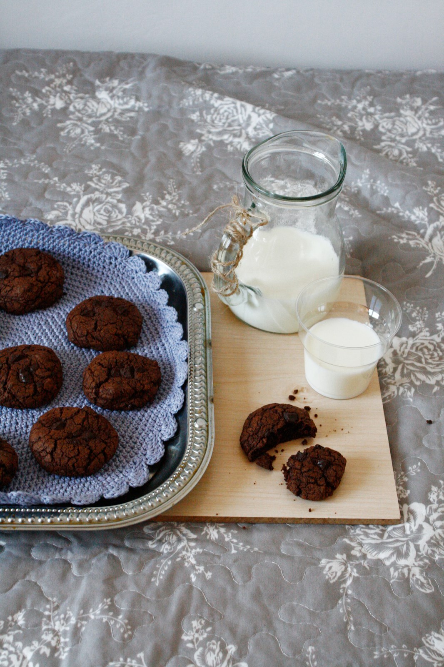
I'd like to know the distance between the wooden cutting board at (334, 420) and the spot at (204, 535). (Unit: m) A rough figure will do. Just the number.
0.13
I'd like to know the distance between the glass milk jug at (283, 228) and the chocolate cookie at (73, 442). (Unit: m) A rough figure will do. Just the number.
0.23
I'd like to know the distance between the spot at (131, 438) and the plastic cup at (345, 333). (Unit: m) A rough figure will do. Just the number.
0.18
